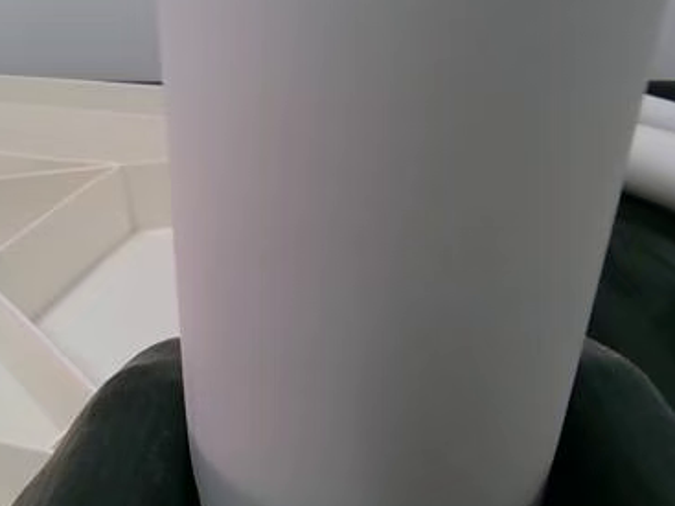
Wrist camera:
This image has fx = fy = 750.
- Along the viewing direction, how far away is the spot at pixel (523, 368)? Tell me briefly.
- That's 5.6 centimeters.
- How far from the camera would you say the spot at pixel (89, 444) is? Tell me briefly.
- Depth: 6.1 centimeters.
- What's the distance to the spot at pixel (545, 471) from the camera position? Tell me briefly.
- 6.3 centimeters from the camera.
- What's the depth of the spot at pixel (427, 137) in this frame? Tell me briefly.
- 5.1 centimeters, roughly.
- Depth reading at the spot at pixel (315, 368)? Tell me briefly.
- Estimated at 5.4 centimeters.
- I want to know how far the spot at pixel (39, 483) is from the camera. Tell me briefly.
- Depth: 5.9 centimeters.
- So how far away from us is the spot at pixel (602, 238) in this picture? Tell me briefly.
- It's 5.7 centimeters away.
